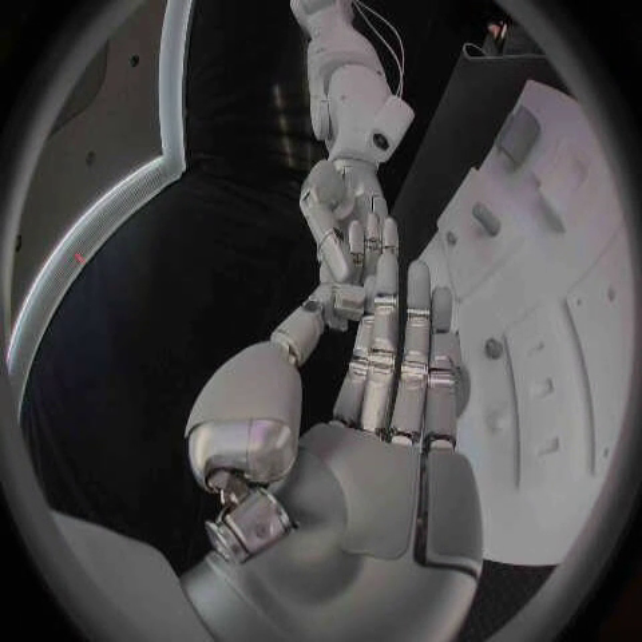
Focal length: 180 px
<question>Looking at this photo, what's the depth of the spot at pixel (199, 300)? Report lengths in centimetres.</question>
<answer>approximately 77.8 cm</answer>
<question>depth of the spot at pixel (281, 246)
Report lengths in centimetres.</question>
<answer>approximately 111.8 cm</answer>
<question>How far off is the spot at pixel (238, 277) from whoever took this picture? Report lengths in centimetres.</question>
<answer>approximately 90.9 cm</answer>
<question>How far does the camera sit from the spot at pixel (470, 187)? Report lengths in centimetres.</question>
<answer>approximately 19.3 cm</answer>
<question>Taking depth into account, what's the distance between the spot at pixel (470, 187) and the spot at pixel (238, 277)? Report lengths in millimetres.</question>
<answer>approximately 985 mm</answer>
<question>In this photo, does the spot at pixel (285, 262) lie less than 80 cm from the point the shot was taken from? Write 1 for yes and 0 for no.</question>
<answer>0</answer>
